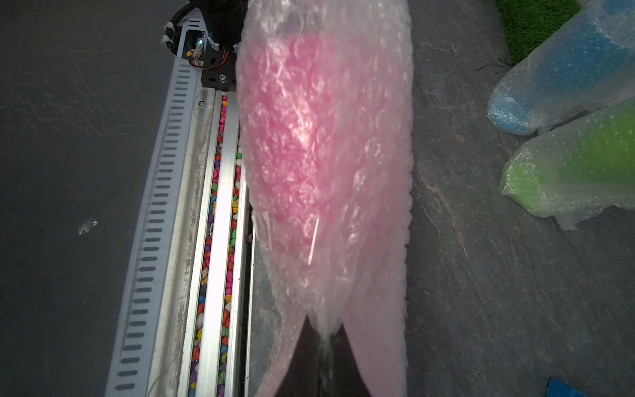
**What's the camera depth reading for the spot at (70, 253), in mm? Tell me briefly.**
About 261 mm from the camera.

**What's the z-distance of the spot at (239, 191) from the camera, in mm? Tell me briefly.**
Close to 315 mm.

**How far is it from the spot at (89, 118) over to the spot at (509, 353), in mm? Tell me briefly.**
About 641 mm.

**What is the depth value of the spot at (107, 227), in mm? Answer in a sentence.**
I'd say 275 mm.

